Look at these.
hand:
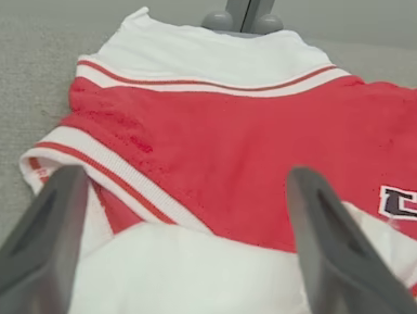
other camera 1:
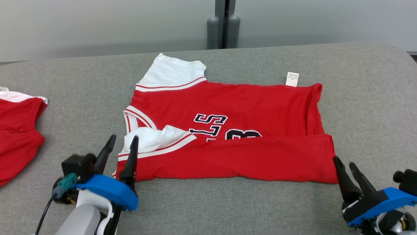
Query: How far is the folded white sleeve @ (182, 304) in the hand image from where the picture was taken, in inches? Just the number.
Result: 6.4
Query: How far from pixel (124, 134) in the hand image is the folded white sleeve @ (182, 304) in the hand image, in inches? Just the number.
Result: 3.6
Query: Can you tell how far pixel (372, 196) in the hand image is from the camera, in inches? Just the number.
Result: 9.6
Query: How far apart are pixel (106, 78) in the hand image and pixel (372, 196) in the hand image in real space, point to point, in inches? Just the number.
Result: 5.4
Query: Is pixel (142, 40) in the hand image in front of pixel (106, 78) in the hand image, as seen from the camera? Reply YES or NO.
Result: NO
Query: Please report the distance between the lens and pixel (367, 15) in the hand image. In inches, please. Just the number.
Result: 27.8
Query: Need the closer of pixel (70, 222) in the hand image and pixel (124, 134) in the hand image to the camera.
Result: pixel (70, 222) in the hand image
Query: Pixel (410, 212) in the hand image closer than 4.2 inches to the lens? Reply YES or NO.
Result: NO
